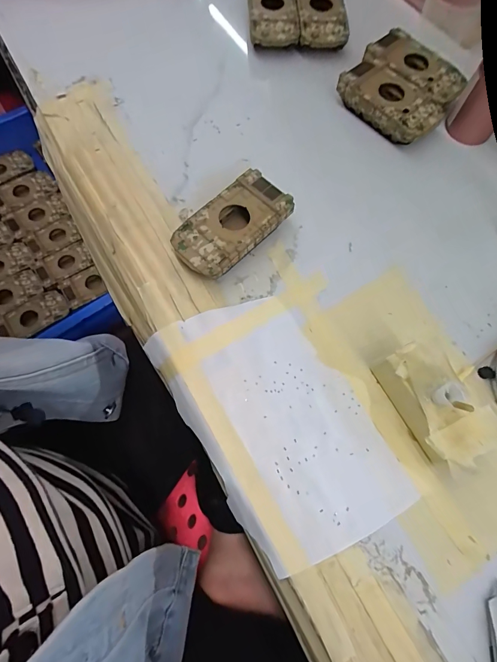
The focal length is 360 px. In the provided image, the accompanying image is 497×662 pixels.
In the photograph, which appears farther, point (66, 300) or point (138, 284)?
point (66, 300)

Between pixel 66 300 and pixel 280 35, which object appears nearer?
pixel 280 35

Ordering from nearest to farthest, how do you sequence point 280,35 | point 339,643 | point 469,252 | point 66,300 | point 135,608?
point 339,643
point 135,608
point 469,252
point 280,35
point 66,300

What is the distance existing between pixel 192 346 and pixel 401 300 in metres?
0.171

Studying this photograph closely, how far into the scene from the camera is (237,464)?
0.241m

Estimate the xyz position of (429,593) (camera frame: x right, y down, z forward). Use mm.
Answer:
(112, 162, 220)

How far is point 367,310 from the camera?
0.928ft

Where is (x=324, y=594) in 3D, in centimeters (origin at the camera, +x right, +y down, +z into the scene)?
(4.7, 16.2, 21.9)

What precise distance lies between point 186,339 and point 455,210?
0.267m

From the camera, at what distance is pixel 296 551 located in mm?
224

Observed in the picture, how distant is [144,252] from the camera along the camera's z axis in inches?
11.26

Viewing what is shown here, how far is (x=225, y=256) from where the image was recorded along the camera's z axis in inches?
10.52

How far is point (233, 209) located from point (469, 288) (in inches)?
8.10

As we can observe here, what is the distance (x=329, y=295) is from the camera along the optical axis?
0.286 meters

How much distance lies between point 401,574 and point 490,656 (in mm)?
63

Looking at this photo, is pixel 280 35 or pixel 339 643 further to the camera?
pixel 280 35

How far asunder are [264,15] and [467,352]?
1.253 feet

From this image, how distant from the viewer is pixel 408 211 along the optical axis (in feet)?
1.057

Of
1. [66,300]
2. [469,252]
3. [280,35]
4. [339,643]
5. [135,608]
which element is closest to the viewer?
[339,643]

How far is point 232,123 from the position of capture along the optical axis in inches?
13.44

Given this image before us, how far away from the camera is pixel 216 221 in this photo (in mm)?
282

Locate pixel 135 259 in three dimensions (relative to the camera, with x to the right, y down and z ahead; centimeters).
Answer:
(-9.1, -5.7, 28.4)

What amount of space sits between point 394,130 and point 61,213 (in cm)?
49.3
